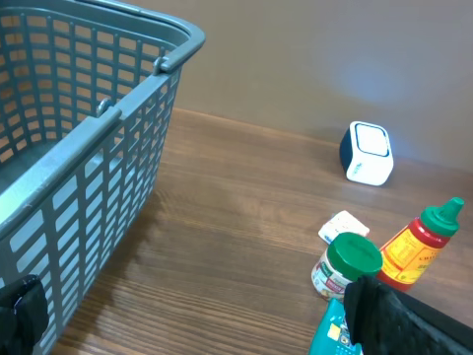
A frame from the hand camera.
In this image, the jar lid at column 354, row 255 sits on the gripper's right.
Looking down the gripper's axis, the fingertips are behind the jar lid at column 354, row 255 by 260 mm.
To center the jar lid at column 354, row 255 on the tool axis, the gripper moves 201 mm right and 202 mm down.
